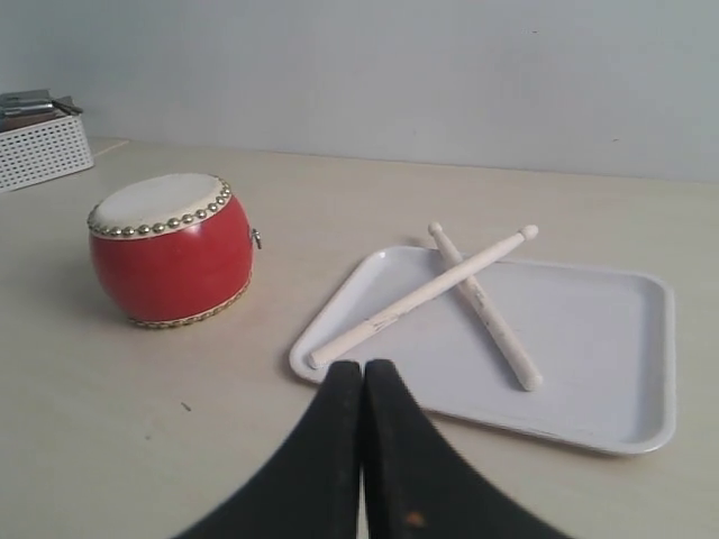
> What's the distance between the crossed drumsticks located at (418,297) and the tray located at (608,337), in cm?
My estimate is 14.5 cm.
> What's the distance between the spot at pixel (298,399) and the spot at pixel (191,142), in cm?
My estimate is 67.7 cm.
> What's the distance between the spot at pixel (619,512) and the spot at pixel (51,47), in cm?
My estimate is 111.2 cm.
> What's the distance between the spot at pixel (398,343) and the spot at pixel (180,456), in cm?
My estimate is 17.5 cm.
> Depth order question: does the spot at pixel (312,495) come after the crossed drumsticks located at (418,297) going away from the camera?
Nope
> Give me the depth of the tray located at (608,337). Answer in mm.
Around 412 mm.
